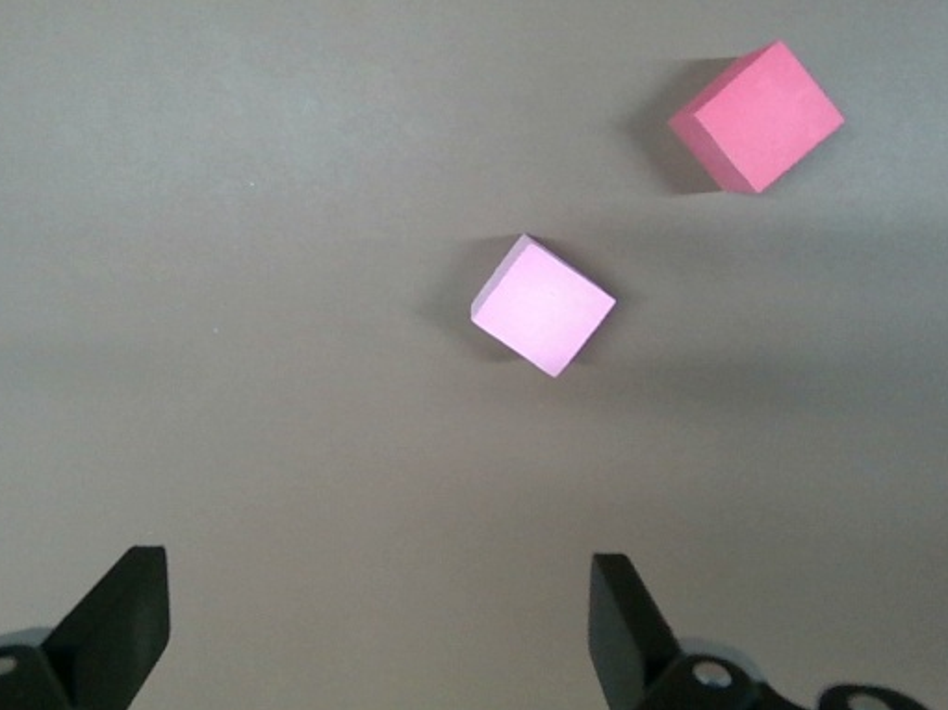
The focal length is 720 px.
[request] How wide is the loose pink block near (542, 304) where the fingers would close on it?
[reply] 70 mm
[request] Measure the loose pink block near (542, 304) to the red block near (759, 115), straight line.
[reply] 161 mm
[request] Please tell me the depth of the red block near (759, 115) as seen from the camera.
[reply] 402 mm
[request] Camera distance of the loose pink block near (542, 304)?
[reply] 434 mm
